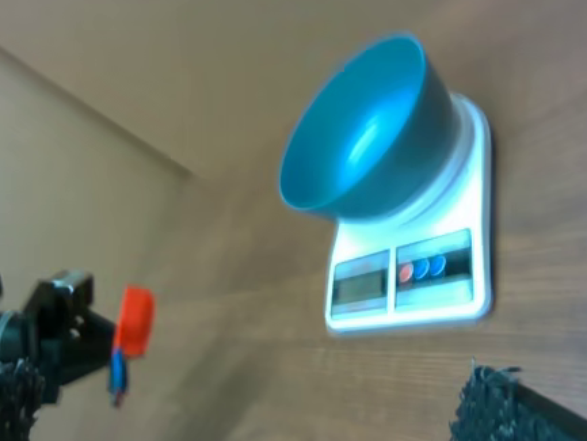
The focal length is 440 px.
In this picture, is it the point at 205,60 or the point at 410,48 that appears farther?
the point at 205,60

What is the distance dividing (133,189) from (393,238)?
2.641 ft

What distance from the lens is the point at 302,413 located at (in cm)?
39.0

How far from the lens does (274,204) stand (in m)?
0.646

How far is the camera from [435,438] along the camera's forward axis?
290 mm

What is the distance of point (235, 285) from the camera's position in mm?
613

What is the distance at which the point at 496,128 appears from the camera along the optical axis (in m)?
0.386

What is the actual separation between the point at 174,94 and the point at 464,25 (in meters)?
0.551

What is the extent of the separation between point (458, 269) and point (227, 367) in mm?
318

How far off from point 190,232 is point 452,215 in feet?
2.078

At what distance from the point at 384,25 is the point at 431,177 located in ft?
1.220

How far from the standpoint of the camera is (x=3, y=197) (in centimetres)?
85.0

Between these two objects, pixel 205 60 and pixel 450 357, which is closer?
pixel 450 357

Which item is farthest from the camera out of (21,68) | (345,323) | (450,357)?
(21,68)

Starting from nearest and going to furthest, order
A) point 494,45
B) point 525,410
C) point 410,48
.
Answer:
point 525,410 → point 410,48 → point 494,45

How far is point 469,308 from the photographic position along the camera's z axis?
303 millimetres

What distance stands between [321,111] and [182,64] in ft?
1.457

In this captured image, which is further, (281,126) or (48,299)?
(281,126)

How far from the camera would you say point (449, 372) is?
1.006 ft

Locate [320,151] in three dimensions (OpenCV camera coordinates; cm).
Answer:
(2.6, -6.9, 44.9)

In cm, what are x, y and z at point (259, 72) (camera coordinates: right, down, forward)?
(-6.0, -25.3, 75.5)

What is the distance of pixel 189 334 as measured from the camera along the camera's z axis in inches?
25.75

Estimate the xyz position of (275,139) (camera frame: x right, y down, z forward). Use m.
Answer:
(-0.033, -0.141, 0.769)
